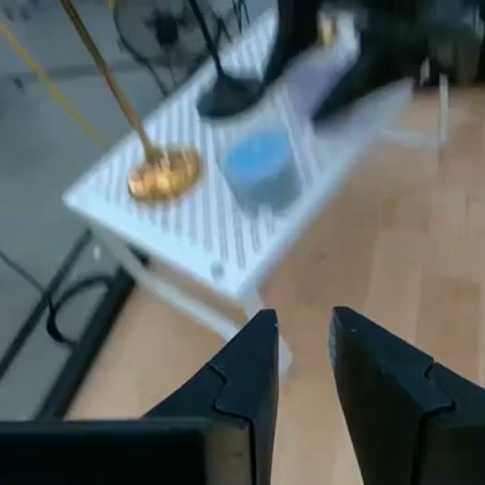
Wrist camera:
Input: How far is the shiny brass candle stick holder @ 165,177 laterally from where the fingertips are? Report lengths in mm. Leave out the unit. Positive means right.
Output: -87
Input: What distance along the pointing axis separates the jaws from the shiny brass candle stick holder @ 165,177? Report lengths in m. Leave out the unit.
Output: 0.250
